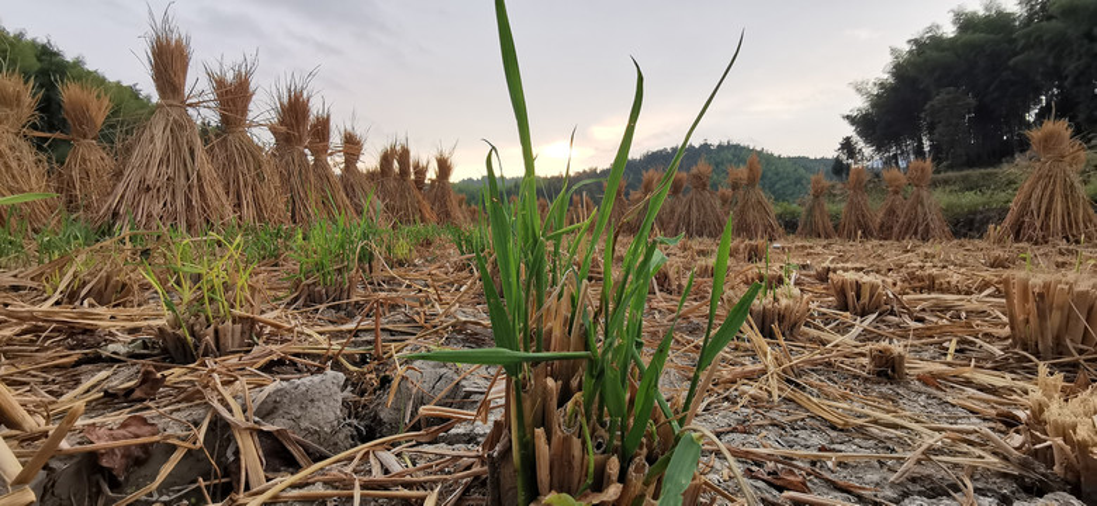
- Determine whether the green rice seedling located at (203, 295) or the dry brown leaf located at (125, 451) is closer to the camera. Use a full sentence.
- Of the green rice seedling located at (203, 295) and the dry brown leaf located at (125, 451), the one in front from the camera's view is the dry brown leaf.
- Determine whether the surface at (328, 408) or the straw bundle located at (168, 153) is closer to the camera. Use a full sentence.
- Of the surface at (328, 408) and the straw bundle located at (168, 153), the one in front from the camera's view is the surface at (328, 408).
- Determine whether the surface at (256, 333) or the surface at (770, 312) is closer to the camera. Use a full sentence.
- Of the surface at (256, 333) and the surface at (770, 312), the one in front from the camera's view is the surface at (256, 333).
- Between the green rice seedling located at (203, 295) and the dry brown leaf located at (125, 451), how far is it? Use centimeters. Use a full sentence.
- Measured point to point, the dry brown leaf located at (125, 451) and the green rice seedling located at (203, 295) are 41 centimeters apart.
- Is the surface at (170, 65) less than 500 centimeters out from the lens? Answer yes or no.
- yes
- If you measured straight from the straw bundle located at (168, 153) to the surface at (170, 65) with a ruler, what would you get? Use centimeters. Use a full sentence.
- The straight-line distance between the straw bundle located at (168, 153) and the surface at (170, 65) is 44 centimeters.
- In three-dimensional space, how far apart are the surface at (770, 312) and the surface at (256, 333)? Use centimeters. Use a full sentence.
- The actual distance between the surface at (770, 312) and the surface at (256, 333) is close to 121 centimeters.
